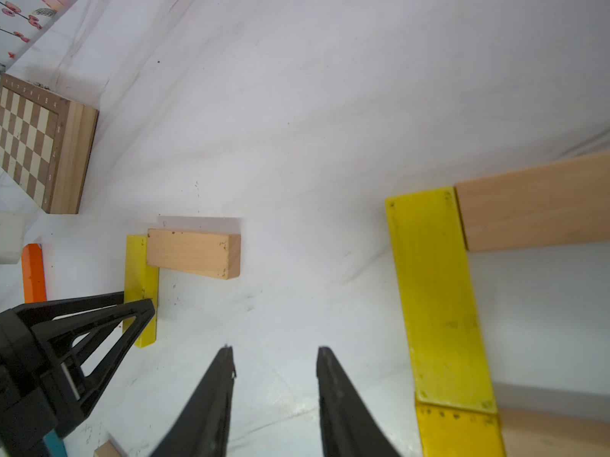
What depth does the camera see pixel (168,56) at (cm)? A rough figure will do. Write numbers in words.
Twenty-one centimetres
Calculate the distance from pixel (475,236) to pixel (288,32). I need it in cm. A rough figure will do. Write numbers in words.
Sixteen centimetres
Looking at this photo, what's the depth of pixel (520,246) (cm)? A rough figure will do. Write numbers in words.
Eleven centimetres
How far into the scene is pixel (475,236), counting from the camera (cm)? A rough figure will do. Write numbers in words.
Twelve centimetres
Quick one: depth of pixel (133,432) (cm)? A rough figure will do. Write numbers in words.
Twenty-three centimetres
Checking: how far is pixel (520,246) from pixel (133,432) (cm)? A rough figure will do. Write numbers in words.
Thirty-two centimetres
From this vantage point, how far off is pixel (55,125) (cm)? A rough figure will do. Write numbers in words.
Twenty-four centimetres
